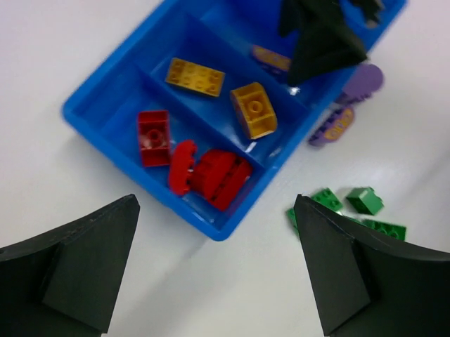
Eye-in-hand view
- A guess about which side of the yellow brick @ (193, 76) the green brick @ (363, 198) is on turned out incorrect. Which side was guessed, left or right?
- left
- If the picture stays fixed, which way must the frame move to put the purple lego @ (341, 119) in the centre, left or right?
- right
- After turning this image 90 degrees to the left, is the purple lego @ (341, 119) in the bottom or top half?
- top
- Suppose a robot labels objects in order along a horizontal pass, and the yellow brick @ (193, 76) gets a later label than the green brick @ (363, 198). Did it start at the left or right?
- right
